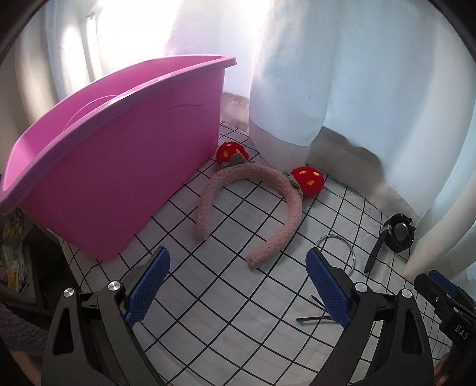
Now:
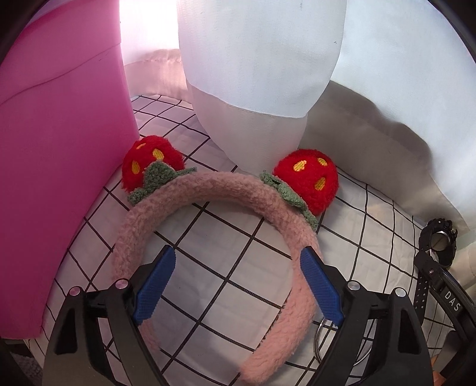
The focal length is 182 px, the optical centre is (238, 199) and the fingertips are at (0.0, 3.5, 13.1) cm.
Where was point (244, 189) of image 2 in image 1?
[273, 175]
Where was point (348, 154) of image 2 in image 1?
[333, 166]
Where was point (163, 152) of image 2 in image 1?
[240, 151]
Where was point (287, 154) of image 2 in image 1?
[298, 167]
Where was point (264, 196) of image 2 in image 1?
[282, 179]
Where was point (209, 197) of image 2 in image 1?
[257, 176]
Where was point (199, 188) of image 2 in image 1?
[254, 170]
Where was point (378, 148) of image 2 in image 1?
[350, 162]
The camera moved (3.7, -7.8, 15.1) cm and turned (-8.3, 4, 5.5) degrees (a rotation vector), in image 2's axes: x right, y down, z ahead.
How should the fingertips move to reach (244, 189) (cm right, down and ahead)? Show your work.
In image 1: (273, 175)
Lens distortion: small
Without the rotation = (273, 175) rotated by (8.3, -4, -5.5) degrees = (257, 145)
Shift in y = 145 - 189 = -44 px
Pixels from centre = 145 - 199 = -54 px
Depth = (focal length × move down - pixels from centre × move ahead) / shift = (182 × (-7.8) - (-54) × 15.1) / (-44) = (-1419.6 - (-815.4)) / (-44) = -604.2 / (-44) = 13.7 cm
Right of the camera = (x - centre x) × depth / focal length = (244 - 238) × 13.7 / 182 = 0.5 cm
Down from the camera = (y - centre y) × depth / focal length = (189 - 199) × 13.7 / 182 = -0.8 cm
Offset = (right, down, depth) - fingertips = (0.5, -0.8, 13.7) - (0.0, 3.5, 13.1) = (0.5, -4.3, 0.6) cm
Between the fingers? no
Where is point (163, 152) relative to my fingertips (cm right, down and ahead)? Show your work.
In image 1: (240, 151)
Lens distortion: too large to triangulate
Depth ≈ 14.1 cm
Right of the camera ≈ -6.3 cm
Down from the camera ≈ -3.9 cm
Offset = (right, down, depth) - fingertips = (-6.3, -3.9, 14.1) - (0.0, 3.5, 13.1) = (-6.3, -7.4, 1.0) cm
Between the fingers? no
